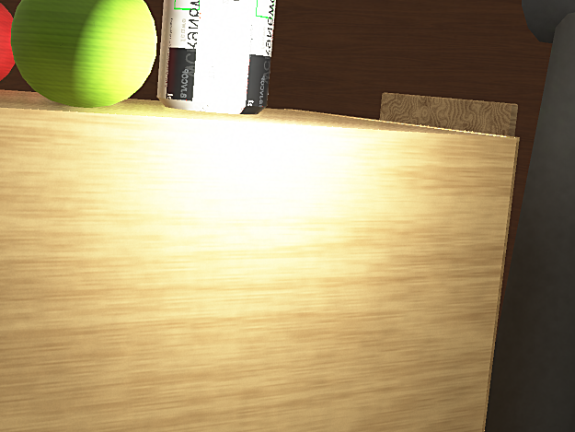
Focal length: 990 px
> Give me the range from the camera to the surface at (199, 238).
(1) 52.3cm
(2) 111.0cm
(1)
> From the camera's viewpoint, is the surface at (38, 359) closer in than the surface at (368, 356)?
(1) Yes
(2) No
(1)
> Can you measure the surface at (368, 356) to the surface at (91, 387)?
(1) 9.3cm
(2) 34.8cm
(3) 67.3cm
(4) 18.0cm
(4)
